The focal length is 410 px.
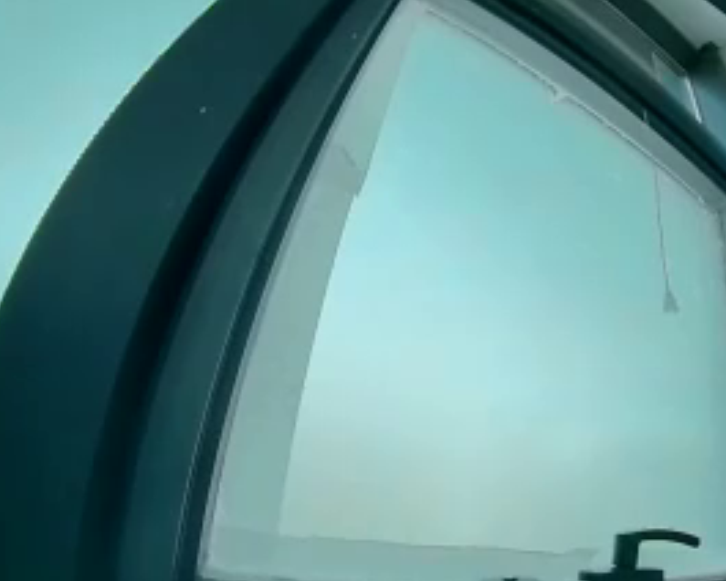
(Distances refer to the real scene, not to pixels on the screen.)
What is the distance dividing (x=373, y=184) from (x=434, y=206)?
0.072 meters

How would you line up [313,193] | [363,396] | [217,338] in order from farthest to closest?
[313,193] → [363,396] → [217,338]

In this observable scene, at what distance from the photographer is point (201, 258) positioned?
283 mm

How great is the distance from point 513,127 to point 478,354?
15.12 inches

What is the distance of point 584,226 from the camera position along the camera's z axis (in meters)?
0.551

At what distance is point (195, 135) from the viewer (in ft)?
0.946

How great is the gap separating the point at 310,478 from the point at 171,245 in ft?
0.644

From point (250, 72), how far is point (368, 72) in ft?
0.861

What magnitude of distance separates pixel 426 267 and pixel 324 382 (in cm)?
16.4

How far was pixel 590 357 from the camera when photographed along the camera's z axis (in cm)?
44.6

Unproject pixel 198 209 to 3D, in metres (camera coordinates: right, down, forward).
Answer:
(-0.105, -0.052, 0.276)

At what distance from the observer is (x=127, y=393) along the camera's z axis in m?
0.220

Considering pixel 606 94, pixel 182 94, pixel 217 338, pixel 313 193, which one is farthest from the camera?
pixel 606 94

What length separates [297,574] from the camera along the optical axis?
278mm

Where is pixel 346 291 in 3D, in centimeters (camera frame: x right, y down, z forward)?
(-1.5, 0.1, 40.1)

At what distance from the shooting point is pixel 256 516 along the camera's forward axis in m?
0.294

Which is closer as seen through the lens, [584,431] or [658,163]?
[584,431]

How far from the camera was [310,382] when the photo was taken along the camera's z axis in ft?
1.158

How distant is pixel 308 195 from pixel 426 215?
128 mm

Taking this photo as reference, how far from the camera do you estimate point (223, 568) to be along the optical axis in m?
0.269

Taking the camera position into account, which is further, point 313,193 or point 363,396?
point 313,193

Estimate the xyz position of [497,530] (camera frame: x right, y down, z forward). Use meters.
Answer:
(0.113, 0.218, 0.322)

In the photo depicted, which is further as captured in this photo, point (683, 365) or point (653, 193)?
point (653, 193)
